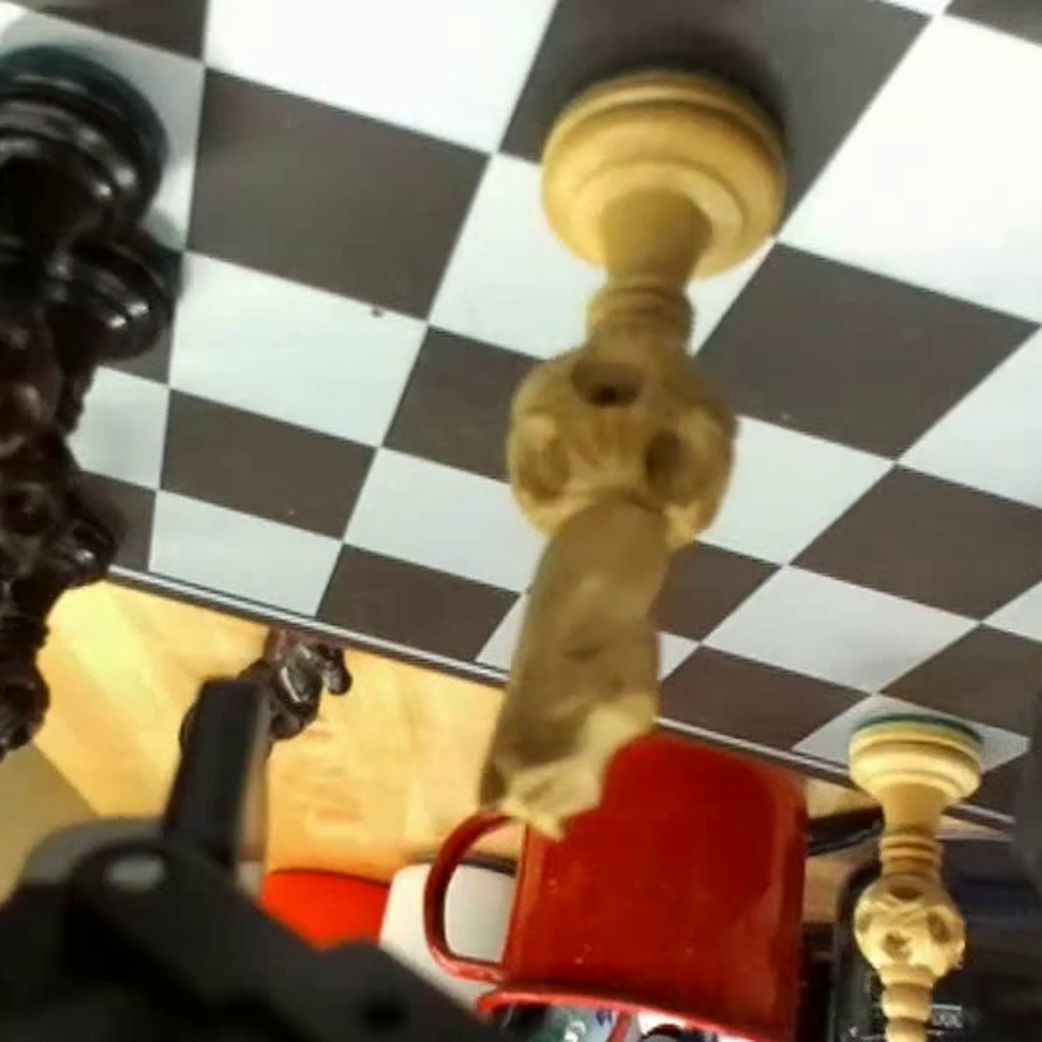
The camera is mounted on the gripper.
the dark square at column 336, row 195 depth estimate	0.19 m
the dark square at column 336, row 195 width (real)	0.04 m
